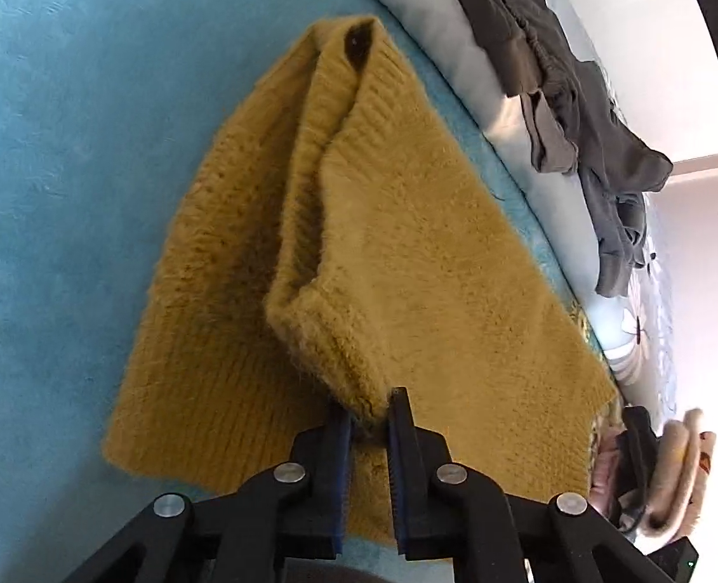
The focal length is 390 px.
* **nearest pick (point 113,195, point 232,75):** Point 113,195
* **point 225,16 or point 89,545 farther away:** Point 225,16
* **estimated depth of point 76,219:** 4.9 inches
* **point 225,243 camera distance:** 5.8 inches
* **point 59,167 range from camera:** 4.7 inches
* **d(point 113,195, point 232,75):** 3.5 inches
